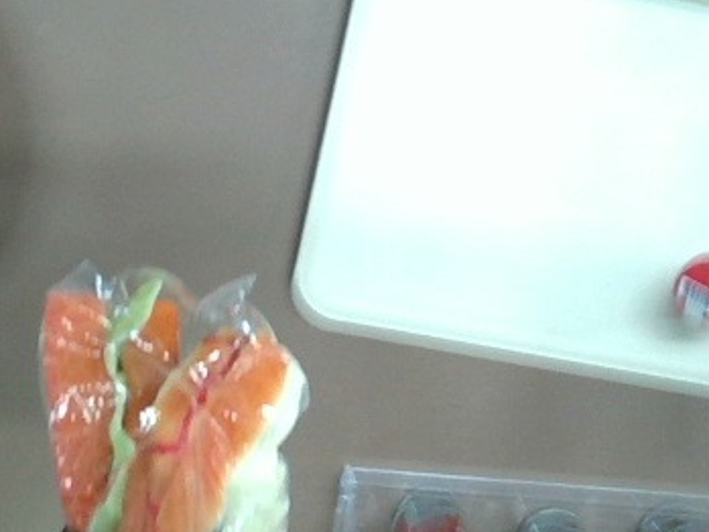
The z-distance from the camera to point 573,147 is 22 in.
From point 610,133 to point 226,435 it is 19 in.
Point 350,3 appears at a camera distance of 20 in.
The z-distance from the camera to point 185,530 is 5 in.
